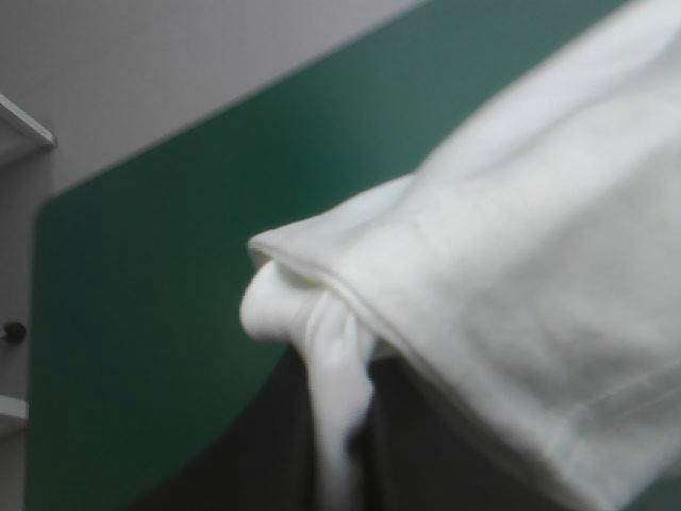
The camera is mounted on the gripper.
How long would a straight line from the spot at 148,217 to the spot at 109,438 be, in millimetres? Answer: Approx. 242 mm
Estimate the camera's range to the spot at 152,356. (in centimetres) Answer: Approx. 53.7 cm
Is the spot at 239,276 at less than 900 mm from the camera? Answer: Yes
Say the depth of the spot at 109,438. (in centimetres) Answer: Approx. 51.2 cm
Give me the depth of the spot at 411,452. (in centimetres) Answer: Approx. 7.1 cm
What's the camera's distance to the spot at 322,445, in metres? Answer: Approx. 0.088 m
